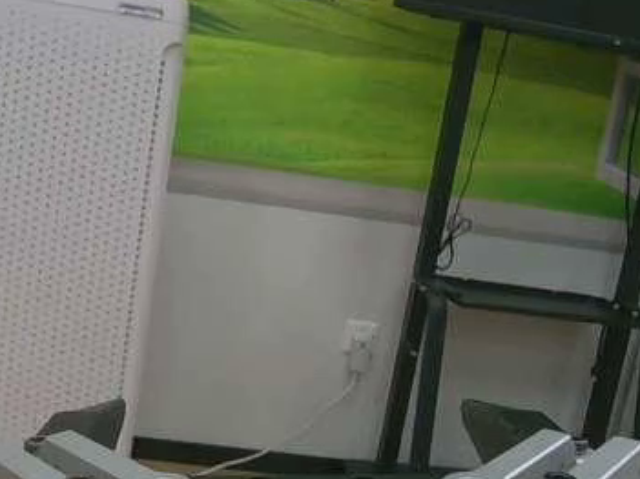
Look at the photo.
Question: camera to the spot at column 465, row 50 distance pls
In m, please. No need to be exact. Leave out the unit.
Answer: 1.6

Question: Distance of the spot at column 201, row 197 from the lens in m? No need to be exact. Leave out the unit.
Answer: 1.7

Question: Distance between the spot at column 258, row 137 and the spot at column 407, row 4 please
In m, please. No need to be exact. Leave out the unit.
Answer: 0.5

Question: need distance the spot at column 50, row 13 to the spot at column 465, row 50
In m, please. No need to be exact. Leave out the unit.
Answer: 0.9

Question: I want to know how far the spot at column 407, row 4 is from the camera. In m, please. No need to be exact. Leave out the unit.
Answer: 1.4

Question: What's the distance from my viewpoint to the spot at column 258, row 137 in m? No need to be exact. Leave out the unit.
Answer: 1.7

